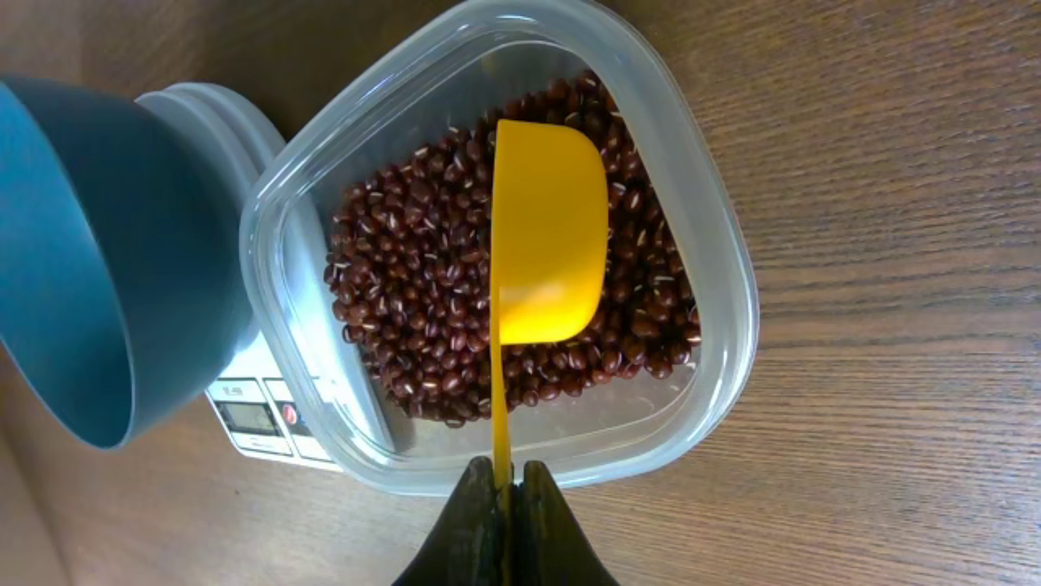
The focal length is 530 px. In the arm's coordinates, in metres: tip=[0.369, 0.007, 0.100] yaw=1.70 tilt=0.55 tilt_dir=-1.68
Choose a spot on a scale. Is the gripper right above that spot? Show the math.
Scale: pixel (212, 116)
Where the gripper would land: (662, 330)
Offset right in the image ≈ -0.215 m
Offset up in the image ≈ 0.065 m
Image right, in the arm's axes = (cos(yaw), sin(yaw)) = (cos(1.70), sin(1.70)) = (-0.129, 0.992)
Image up, in the arm's axes = (-sin(yaw), cos(yaw)) = (-0.992, -0.129)
Move = offset right * image right + offset up * image up = -0.215 * (-0.129, 0.992) + 0.065 * (-0.992, -0.129) = (-0.037, -0.222) m
Target = tip + move = (0.369, 0.007) + (-0.037, -0.222) = (0.332, -0.215) m
Distance to move = sqrt((-0.037)^2 + (-0.222)^2) = 0.225 m
Lined up (within 0.02 m)? 0.225 >= 0.02, so no
